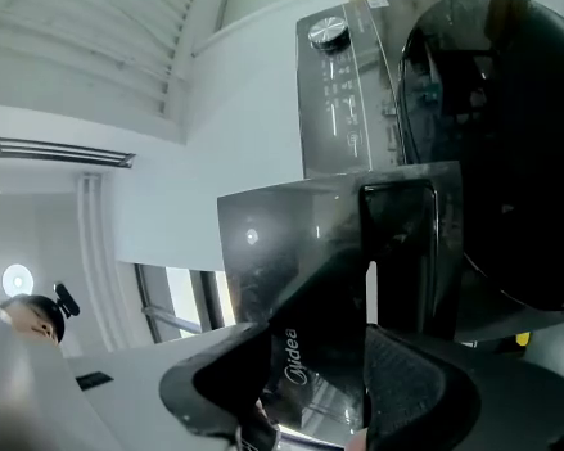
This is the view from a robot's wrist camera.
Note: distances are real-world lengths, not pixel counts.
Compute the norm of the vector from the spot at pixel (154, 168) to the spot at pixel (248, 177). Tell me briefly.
My estimate is 1.39 m.
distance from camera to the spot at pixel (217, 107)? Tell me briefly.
Depth: 1.58 m.
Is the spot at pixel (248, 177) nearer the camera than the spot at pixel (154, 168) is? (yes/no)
Yes
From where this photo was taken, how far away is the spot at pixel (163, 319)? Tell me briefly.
Approximately 2.77 m.
